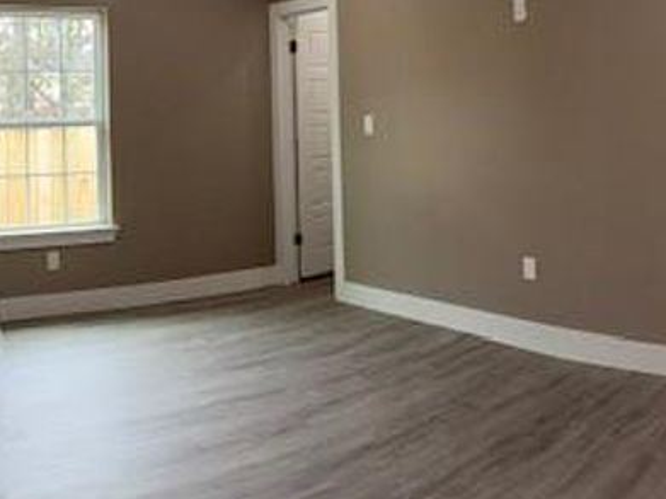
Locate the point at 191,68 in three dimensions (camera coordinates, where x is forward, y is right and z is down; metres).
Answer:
(7.29, -0.98, -1.28)

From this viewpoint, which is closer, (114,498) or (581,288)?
(114,498)

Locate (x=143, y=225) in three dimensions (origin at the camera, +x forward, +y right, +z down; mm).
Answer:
(7188, -1272, -173)

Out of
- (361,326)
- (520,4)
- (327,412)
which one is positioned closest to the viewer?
(327,412)

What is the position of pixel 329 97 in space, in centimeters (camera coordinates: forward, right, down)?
(758, -1, -113)

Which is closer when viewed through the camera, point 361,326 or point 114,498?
point 114,498

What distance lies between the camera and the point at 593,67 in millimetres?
4792

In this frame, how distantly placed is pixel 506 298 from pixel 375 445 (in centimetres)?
182

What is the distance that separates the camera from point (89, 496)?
3.54 meters

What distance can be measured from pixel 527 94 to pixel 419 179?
1102mm

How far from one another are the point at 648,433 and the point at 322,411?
136 cm

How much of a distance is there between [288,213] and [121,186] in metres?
1.26

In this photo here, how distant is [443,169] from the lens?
5907 millimetres

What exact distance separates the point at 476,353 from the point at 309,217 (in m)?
2.84

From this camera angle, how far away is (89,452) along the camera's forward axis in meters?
4.00

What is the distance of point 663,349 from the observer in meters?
4.61

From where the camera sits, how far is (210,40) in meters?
7.34

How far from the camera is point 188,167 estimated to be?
732 centimetres

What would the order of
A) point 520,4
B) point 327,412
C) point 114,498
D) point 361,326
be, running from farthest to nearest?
point 361,326 > point 520,4 > point 327,412 > point 114,498

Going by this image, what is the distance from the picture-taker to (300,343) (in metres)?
5.74

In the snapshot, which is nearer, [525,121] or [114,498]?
[114,498]

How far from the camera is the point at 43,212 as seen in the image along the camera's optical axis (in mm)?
7073

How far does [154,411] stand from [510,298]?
1988 mm
